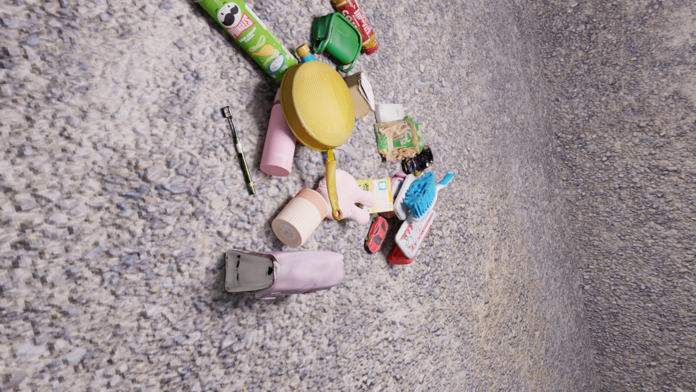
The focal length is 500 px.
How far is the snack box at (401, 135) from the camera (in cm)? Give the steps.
Edges: (377, 144), (419, 134)
Physical size across the view ~ 12.5 cm
Size in pixels = sqrt((419 - 377)**2 + (144 - 134)**2) = 43 px
Distance = focal length * physical size / size in pixels = 500 * 12.5 / 43 = 145.3 cm
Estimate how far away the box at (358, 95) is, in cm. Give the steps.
Edges: (355, 73), (367, 114)
Physical size across the view ~ 10.9 cm
Size in pixels = sqrt((367 - 355)**2 + (114 - 73)**2) = 43 px
Distance = focal length * physical size / size in pixels = 500 * 10.9 / 43 = 126.7 cm
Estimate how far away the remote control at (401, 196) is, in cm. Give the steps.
Edges: (409, 174), (399, 219)
Physical size across the view ~ 12.8 cm
Size in pixels = sqrt((409 - 399)**2 + (219 - 174)**2) = 46 px
Distance = focal length * physical size / size in pixels = 500 * 12.8 / 46 = 139.1 cm
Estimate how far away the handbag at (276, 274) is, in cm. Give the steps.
Edges: (225, 274), (344, 275)
Physical size across the view ~ 23.6 cm
Size in pixels = sqrt((344 - 225)**2 + (275 - 274)**2) = 119 px
Distance = focal length * physical size / size in pixels = 500 * 23.6 / 119 = 99.2 cm
